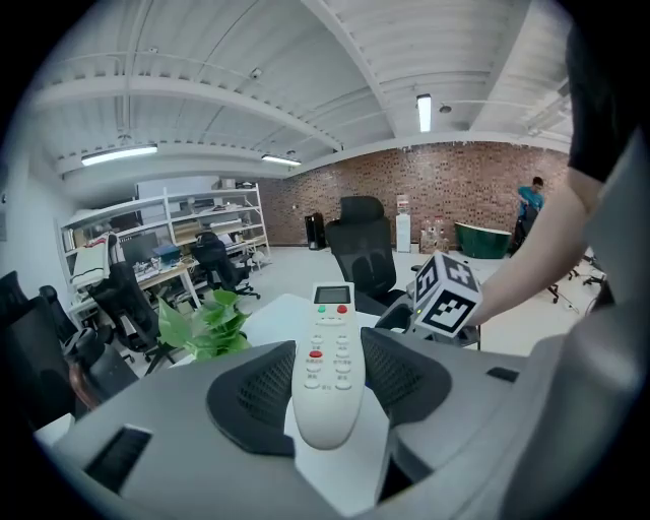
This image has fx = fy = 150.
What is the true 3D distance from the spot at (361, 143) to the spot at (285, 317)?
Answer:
About 177.8 inches
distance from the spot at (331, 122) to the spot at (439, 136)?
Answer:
About 94.3 inches
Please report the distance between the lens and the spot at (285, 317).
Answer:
About 19.4 inches
